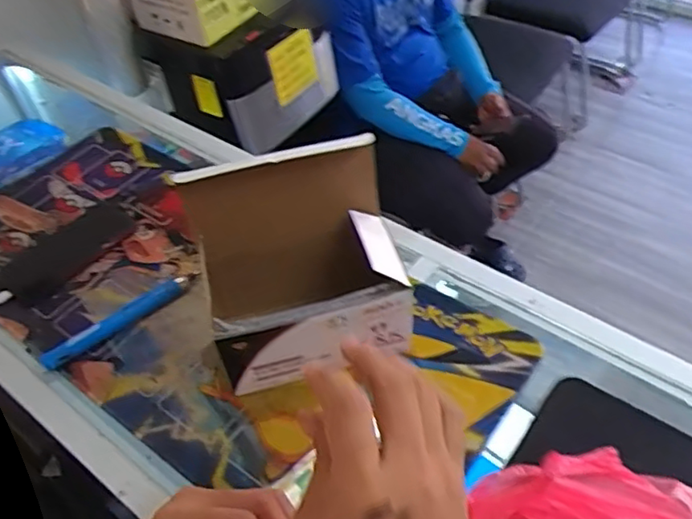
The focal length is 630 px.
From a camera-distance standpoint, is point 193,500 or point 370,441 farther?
point 193,500

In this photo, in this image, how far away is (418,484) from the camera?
0.947 feet

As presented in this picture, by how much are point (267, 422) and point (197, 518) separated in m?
0.212

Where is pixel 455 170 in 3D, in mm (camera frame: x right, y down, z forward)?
(274, -223, 1576)

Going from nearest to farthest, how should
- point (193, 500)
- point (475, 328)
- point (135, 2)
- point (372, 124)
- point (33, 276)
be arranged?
point (193, 500)
point (475, 328)
point (33, 276)
point (135, 2)
point (372, 124)

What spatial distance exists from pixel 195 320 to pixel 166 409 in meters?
0.105

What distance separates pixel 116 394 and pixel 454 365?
333 mm

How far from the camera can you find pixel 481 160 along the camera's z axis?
5.287ft

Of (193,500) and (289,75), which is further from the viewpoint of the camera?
(289,75)

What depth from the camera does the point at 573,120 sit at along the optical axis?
229.3 cm

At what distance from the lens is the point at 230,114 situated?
1.262m

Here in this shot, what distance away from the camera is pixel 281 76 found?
47.87 inches

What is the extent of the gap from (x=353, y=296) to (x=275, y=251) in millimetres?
93

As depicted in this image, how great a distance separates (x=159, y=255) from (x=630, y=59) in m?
2.304

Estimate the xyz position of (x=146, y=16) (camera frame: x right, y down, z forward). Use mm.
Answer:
(-367, -448, 1157)

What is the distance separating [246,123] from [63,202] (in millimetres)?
531

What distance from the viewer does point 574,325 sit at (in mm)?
628

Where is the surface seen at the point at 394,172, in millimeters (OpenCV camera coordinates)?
(120, -217, 1566)

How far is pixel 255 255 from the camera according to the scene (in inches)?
23.21

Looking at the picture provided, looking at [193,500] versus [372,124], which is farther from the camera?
[372,124]

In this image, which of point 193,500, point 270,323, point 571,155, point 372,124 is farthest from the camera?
point 571,155

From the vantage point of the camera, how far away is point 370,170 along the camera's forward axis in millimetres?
558

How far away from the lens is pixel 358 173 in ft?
1.809
